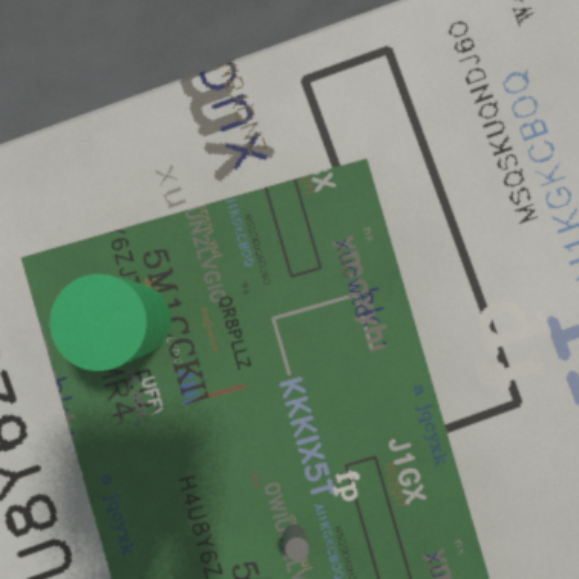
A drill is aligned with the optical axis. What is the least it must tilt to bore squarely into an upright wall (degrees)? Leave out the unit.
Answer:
85
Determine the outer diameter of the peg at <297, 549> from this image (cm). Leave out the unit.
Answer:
0.7
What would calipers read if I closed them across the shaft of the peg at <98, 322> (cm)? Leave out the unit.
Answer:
2.3
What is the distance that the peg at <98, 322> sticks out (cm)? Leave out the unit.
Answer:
4.4
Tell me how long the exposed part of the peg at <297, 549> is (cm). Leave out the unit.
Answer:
1.1
